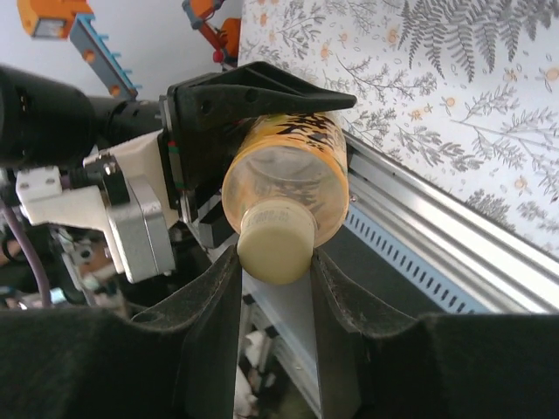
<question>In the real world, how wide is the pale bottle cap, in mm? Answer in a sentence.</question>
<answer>In reality, the pale bottle cap is 30 millimeters wide.</answer>
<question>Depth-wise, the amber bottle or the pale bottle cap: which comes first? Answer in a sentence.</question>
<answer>Comparing the amber bottle and the pale bottle cap, the smaller distance from the camera belongs to the pale bottle cap.</answer>
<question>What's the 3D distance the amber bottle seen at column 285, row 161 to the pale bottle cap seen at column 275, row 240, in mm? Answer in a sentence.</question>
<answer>A string stretched from the amber bottle to the pale bottle cap would measure 49 millimeters.</answer>
